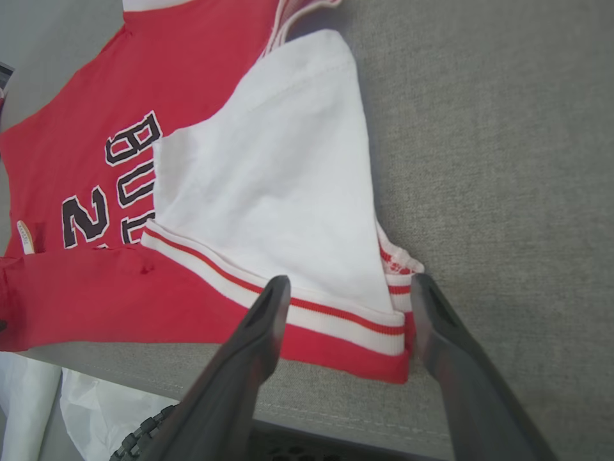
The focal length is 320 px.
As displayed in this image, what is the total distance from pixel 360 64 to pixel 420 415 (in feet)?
0.48

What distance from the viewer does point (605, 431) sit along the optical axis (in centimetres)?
7.5

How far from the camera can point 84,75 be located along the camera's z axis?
29.7 cm

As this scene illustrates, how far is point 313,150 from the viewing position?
13.8 centimetres

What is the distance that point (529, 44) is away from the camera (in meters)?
0.10

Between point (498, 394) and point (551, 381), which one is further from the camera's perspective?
point (551, 381)

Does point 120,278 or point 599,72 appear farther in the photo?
point 120,278

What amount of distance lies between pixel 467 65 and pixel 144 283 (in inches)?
8.06

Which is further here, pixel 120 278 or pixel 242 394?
pixel 120 278

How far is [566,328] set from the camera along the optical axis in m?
0.08

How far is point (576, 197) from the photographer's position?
0.288 feet

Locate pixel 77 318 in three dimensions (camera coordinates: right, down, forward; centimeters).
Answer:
(-16.8, 6.5, 24.6)

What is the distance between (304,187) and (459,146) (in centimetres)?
6.4

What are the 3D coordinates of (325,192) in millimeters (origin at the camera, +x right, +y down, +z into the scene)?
(8, -16, 134)

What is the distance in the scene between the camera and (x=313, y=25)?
0.529 feet

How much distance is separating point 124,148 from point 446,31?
0.21 meters

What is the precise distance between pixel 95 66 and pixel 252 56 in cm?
19.0

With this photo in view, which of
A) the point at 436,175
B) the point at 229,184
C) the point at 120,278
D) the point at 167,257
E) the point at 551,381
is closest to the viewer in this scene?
the point at 551,381

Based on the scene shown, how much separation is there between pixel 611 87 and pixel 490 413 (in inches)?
4.13

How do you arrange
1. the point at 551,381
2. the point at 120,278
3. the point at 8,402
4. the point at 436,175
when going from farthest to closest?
the point at 8,402
the point at 120,278
the point at 436,175
the point at 551,381

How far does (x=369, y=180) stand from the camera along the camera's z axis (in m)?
0.12

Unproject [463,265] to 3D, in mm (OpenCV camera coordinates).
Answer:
(54, 12, 104)

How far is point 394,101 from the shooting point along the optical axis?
129 millimetres
